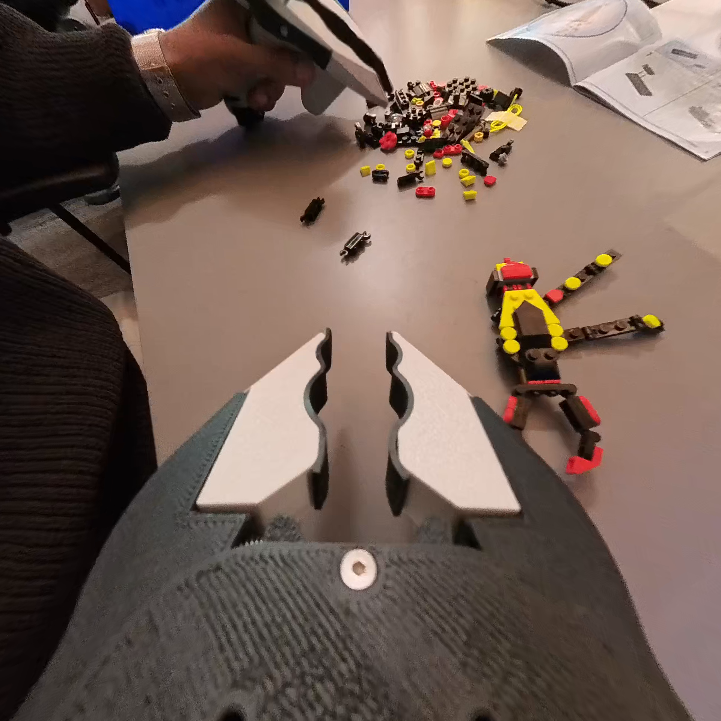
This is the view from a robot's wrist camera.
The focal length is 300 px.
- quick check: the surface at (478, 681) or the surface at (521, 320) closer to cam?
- The surface at (478, 681)
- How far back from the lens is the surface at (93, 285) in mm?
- 1253 millimetres
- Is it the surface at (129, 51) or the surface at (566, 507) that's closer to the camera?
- The surface at (566, 507)
